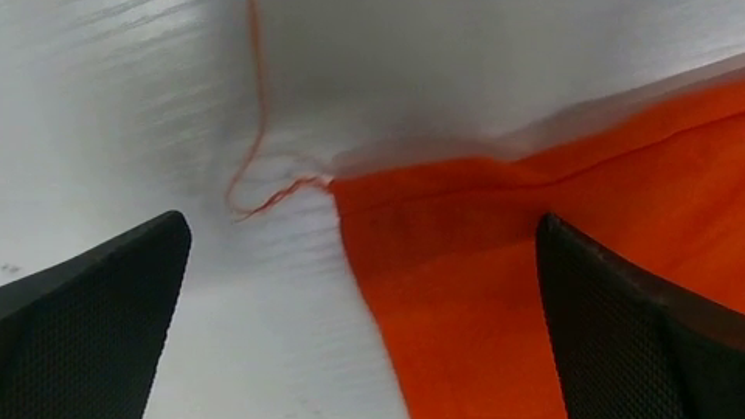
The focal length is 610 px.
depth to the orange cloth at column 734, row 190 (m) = 0.155
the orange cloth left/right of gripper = right
